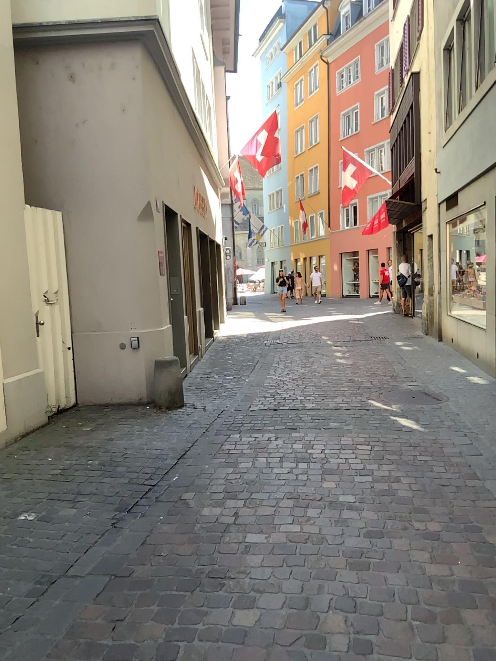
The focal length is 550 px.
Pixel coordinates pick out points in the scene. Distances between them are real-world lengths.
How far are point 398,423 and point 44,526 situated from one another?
3097 mm

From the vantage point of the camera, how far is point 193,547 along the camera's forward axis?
2.84 meters

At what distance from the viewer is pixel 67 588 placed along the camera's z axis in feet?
8.30

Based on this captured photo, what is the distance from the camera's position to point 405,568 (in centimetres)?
256

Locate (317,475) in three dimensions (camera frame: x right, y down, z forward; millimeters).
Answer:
(472, 1006, 3787)

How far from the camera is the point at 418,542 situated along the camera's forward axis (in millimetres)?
2805

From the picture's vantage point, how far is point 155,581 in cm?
255

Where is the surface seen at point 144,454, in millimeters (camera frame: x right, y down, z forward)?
(-831, 1003, 4395)

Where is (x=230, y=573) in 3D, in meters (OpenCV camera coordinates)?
(-0.09, 1.14, 2.57)

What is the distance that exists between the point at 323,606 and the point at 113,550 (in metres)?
1.17

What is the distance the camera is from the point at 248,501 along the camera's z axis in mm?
3395

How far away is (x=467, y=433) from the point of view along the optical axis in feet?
15.1

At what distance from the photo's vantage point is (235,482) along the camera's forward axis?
3.71 m

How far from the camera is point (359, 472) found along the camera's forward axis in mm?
3816

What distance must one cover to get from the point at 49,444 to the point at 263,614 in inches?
120
